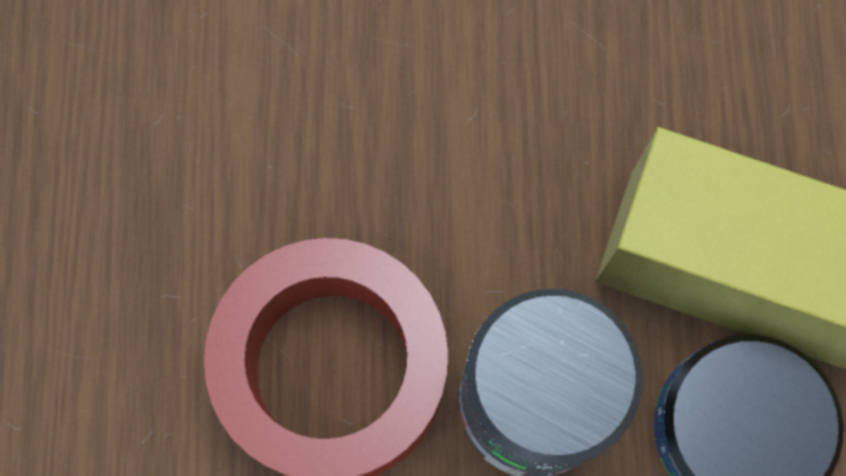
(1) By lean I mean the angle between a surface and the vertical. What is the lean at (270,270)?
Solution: approximately 90°
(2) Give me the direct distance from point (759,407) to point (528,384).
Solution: approximately 5 inches
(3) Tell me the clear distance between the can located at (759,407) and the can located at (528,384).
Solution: approximately 1 inch
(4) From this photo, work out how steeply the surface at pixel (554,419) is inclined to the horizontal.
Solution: approximately 0°
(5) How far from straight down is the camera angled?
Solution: approximately 14°
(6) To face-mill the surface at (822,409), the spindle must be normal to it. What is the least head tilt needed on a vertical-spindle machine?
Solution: approximately 0°
